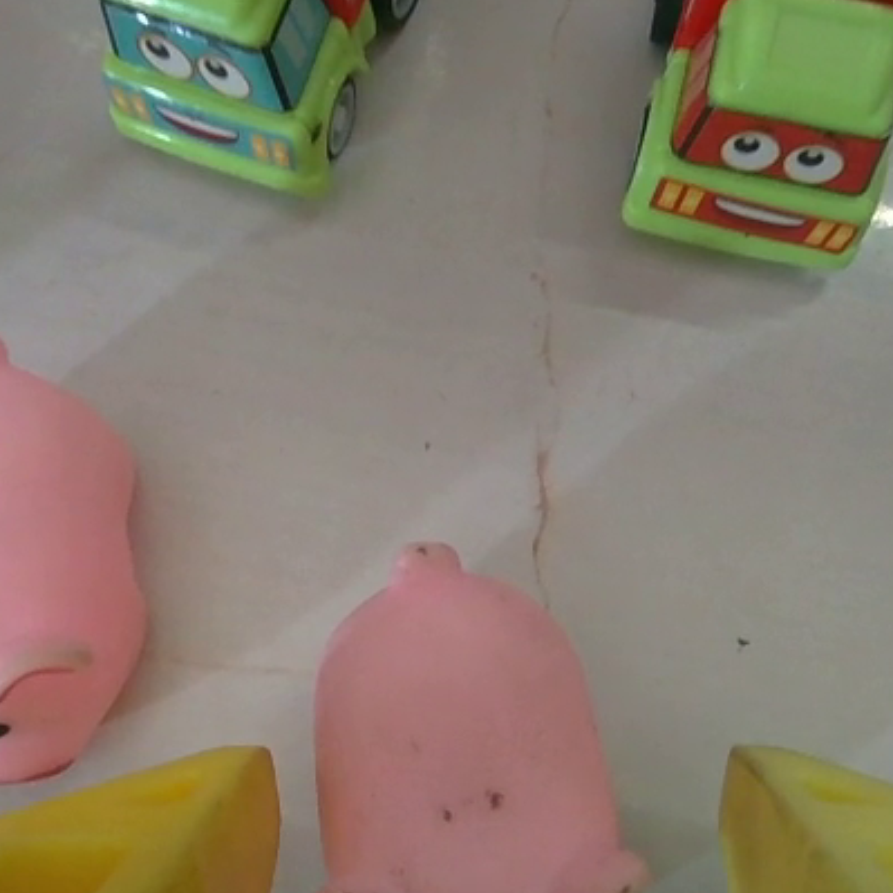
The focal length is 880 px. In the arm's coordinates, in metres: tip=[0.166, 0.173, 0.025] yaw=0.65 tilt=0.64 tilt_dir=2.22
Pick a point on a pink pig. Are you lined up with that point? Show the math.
Pink pig: pixel (473, 804)
Going straight down, the gripper lands at: (502, 793)
Offset right in the picture ≈ -0.003 m
Offset up in the picture ≈ 0.001 m
Picture right, in the arm's axes = (cos(yaw), sin(yaw)) = (cos(0.65), sin(0.65)) = (0.796, 0.605)
Picture up, in the arm's axes = (-sin(yaw), cos(yaw)) = (-0.605, 0.796)
Move = offset right × picture right + offset up × picture up = -0.003 × (0.796, 0.605) + 0.001 × (-0.605, 0.796) = (-0.003, -0.001) m
Goal = tip + move = (0.166, 0.173) + (-0.003, -0.001) = (0.163, 0.172) m
Length of the move = √((-0.003)² + (-0.001)²) = 0.003 m
Lined up (within 0.02 m)? 0.003 < 0.02, so yes
